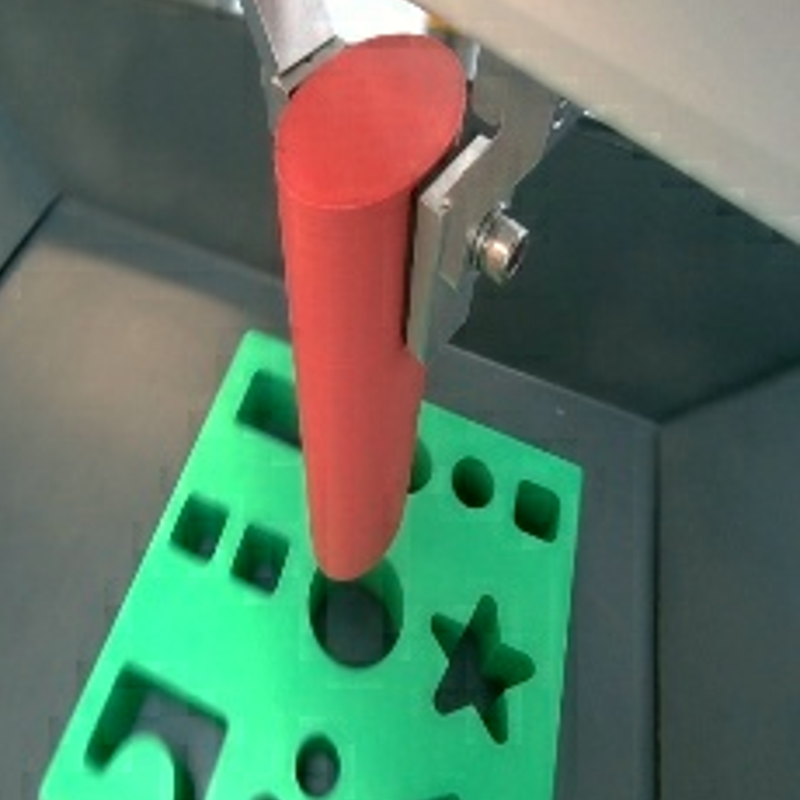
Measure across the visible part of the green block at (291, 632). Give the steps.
True size ≈ 22.7 cm
Endpoints: (140, 571), (556, 740)
Apparent size = √((556 − 140)² + (740 − 571)²) = 449 px
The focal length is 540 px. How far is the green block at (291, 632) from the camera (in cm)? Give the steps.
Depth = focal length × true size ÷ apparent size = 540 × 22.7 ÷ 449 = 27.3 cm
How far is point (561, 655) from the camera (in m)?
0.286
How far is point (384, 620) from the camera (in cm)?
33.8
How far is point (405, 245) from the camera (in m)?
0.113
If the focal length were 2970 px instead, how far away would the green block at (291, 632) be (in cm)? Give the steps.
Depth = focal length × true size ÷ apparent size = 2970 × 22.7 ÷ 449 = 150.2 cm
